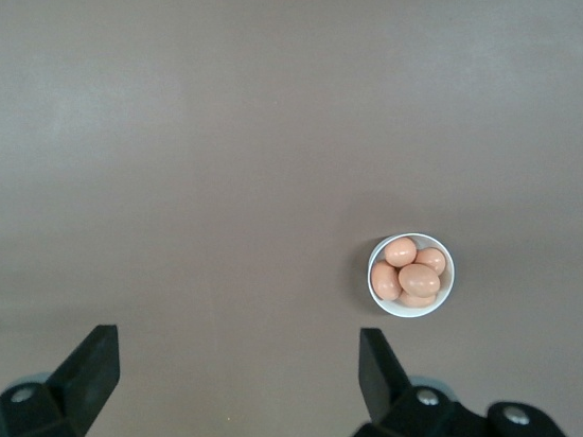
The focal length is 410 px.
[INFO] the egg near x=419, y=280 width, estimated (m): 0.050
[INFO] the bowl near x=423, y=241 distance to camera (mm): 573
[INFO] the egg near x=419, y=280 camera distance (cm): 53.5
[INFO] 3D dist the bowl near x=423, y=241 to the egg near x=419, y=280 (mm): 63
